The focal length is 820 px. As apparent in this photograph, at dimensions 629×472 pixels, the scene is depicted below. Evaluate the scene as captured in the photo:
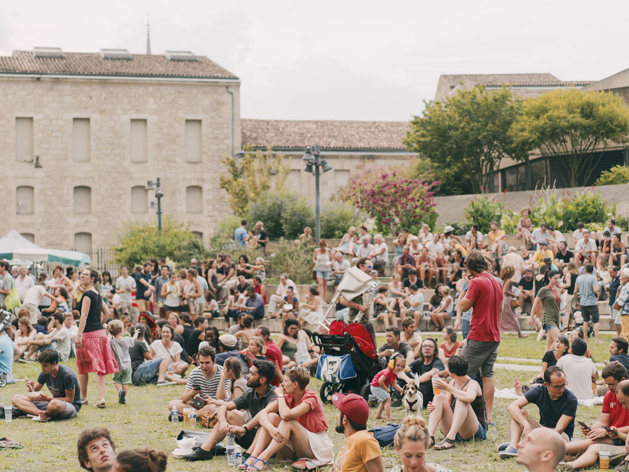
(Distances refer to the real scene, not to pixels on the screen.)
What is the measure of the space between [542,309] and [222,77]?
32259 millimetres

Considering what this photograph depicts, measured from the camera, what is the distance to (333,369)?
11.0 meters

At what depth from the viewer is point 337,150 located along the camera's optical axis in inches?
1852

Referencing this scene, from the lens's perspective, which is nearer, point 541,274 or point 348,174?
point 541,274

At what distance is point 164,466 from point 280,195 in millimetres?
26413

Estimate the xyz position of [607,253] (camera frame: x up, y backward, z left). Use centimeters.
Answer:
(-44, -2056, -725)

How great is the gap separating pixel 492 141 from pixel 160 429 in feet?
101

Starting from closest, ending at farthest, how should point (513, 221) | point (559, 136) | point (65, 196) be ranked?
point (513, 221) < point (559, 136) < point (65, 196)

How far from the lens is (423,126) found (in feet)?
128

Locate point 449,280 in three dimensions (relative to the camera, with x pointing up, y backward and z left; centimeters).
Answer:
(-114, -2126, -349)

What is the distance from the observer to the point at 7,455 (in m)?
8.53

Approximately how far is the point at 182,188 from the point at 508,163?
17.5 metres

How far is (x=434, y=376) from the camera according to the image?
9101 mm

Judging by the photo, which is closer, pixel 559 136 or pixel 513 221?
pixel 513 221

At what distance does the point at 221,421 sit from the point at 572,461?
350 cm

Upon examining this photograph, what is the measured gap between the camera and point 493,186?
40.1 metres

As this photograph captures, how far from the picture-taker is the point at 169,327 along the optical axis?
14029 millimetres

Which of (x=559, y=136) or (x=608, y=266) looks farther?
(x=559, y=136)

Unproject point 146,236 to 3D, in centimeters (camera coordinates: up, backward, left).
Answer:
(-2, -3055, 629)

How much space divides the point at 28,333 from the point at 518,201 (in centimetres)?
2018

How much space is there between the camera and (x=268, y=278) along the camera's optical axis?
24.1m

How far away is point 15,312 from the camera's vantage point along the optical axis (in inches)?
782

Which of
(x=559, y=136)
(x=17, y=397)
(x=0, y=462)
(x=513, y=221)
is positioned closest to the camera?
(x=0, y=462)
